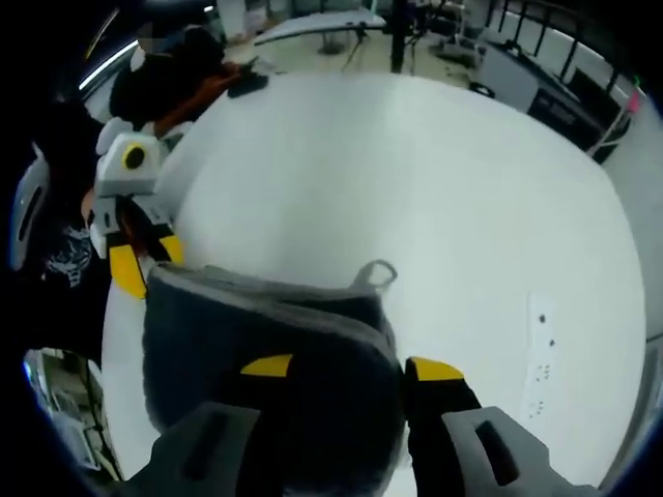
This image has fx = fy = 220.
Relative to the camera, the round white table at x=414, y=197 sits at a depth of 8.5 in.
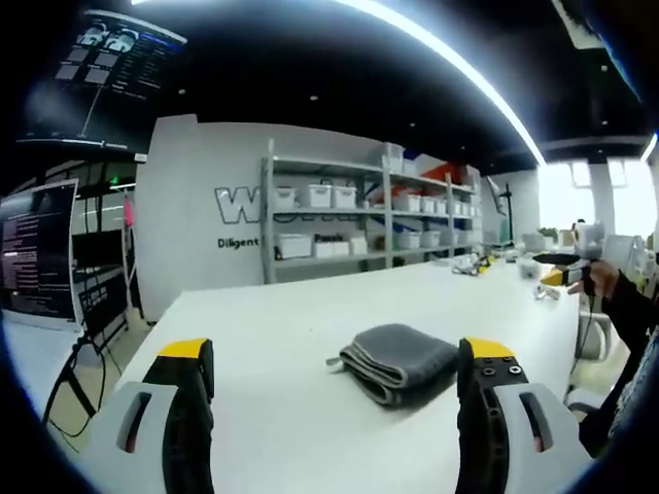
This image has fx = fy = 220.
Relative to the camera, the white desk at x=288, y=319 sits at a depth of 25.1 in.
